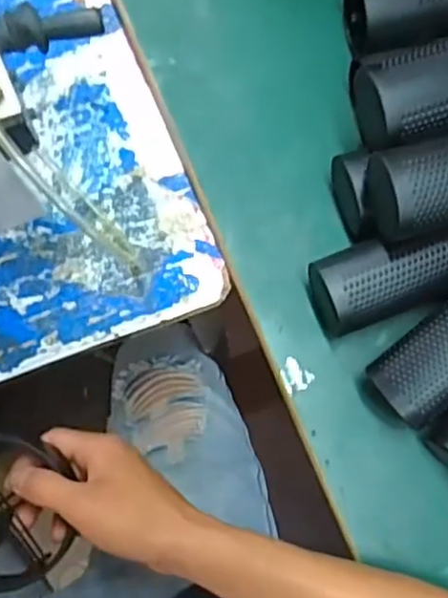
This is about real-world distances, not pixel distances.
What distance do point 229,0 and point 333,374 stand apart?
0.291 metres

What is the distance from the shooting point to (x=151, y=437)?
62.8 cm

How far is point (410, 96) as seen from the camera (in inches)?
15.85

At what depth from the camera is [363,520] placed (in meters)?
0.441

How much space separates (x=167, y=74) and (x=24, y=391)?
467mm

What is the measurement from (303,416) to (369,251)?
0.401ft

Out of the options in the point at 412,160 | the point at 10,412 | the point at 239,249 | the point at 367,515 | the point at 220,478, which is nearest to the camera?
the point at 412,160

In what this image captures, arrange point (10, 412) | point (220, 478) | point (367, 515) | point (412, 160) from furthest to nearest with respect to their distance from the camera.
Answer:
point (10, 412) → point (220, 478) → point (367, 515) → point (412, 160)

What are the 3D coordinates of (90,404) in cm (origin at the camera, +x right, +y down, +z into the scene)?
(-16.5, 13.3, 84.2)

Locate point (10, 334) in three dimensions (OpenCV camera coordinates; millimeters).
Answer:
(-150, 27, 490)

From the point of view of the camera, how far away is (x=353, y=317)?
0.430m

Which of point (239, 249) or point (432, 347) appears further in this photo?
point (239, 249)

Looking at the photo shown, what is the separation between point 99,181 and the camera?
0.518 m

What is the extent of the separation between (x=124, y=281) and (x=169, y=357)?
0.617 feet

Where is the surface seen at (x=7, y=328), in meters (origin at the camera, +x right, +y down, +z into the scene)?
(-0.153, 0.022, 0.491)

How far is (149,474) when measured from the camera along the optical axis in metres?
0.417

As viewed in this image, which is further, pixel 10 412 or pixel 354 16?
pixel 10 412

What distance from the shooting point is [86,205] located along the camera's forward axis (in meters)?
0.511

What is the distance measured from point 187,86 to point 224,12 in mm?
64

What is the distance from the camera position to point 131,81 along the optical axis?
536 millimetres

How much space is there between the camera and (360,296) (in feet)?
1.392

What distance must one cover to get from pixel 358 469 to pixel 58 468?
19.9 cm

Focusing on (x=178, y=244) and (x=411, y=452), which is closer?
(x=411, y=452)
